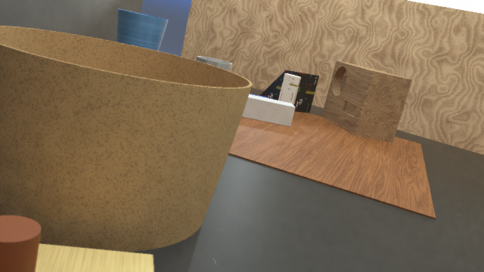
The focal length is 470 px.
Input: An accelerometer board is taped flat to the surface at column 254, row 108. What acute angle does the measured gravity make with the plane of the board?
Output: 0°
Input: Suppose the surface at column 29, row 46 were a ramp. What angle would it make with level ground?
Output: 85°
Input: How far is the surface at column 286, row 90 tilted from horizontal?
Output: 90°
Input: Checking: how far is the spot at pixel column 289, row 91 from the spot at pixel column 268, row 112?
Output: 11 centimeters
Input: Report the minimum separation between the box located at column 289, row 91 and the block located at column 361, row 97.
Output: 8 centimeters
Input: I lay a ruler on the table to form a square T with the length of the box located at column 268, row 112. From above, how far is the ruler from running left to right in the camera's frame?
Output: 82°
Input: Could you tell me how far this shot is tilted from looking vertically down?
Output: 77°
